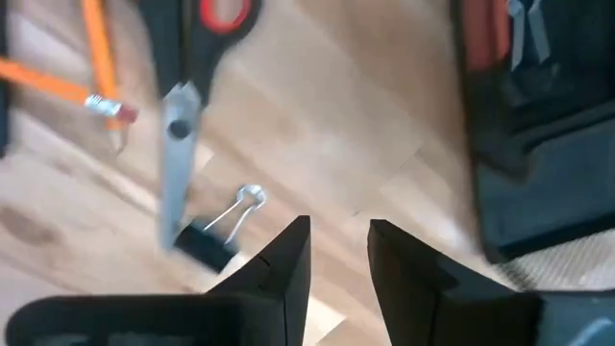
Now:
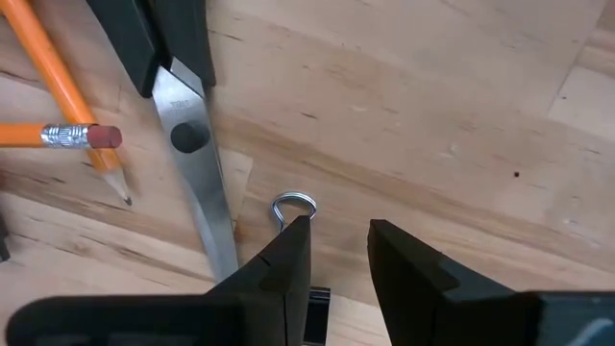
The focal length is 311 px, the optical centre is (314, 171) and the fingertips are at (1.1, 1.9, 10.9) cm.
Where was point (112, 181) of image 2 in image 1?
[115, 137]
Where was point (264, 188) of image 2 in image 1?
[214, 173]
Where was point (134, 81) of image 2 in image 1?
[159, 84]
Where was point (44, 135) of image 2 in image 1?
[88, 100]
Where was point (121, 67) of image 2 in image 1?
[150, 68]
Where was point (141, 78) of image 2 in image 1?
[165, 85]
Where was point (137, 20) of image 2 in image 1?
[175, 48]
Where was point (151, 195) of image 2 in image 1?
[135, 152]
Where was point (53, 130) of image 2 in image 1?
[96, 98]
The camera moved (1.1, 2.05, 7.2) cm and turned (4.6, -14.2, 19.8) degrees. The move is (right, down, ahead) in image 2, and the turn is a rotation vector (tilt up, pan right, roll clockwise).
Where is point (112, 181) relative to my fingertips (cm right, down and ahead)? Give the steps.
Match in image 1: (115, 137)
Lens distortion: small
Corrected for the turn = (115, 137) rotated by (-4.6, 14.2, -19.8) degrees = (213, 213)
Parallax in x = 213 - 112 = 101 px
Pixels from centre = 213 - 314 = -101 px
Depth = (focal length * move right - pixels from centre * move ahead) / parallax = (311 * 1.1 - (-101) * 7.2) / 101 = (342.1 - (-727.2)) / 101 = 1069.3 / 101 = 10.6 cm
Right of the camera = (x - centre x) * depth / focal length = (112 - 314) * 10.6 / 311 = -6.9 cm
Down from the camera = (y - centre y) * depth / focal length = (181 - 171) * 10.6 / 311 = 0.3 cm
From the fingertips = (right, down, depth) - fingertips = (-6.9, 0.3, 10.6) - (1.1, 1.9, 10.9) = (-8.0, -1.6, -0.3) cm
Between the fingers? no
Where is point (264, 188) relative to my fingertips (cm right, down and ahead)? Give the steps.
Match in image 1: (214, 173)
Lens distortion: small
Corrected for the turn = (214, 173) rotated by (-4.6, 14.2, -19.8) degrees = (303, 217)
Parallax in x = 303 - 264 = 39 px
Pixels from centre = 303 - 314 = -11 px
Depth = (focal length * move right - pixels from centre * move ahead) / parallax = (311 * 1.1 - (-11) * 7.2) / 39 = (342.1 - (-79.2)) / 39 = 421.3 / 39 = 10.8 cm
Right of the camera = (x - centre x) * depth / focal length = (264 - 314) * 10.8 / 311 = -1.7 cm
Down from the camera = (y - centre y) * depth / focal length = (188 - 171) * 10.8 / 311 = 0.6 cm
From the fingertips = (right, down, depth) - fingertips = (-1.7, 0.6, 10.8) - (1.1, 1.9, 10.9) = (-2.8, -1.3, -0.1) cm
Between the fingers? maybe
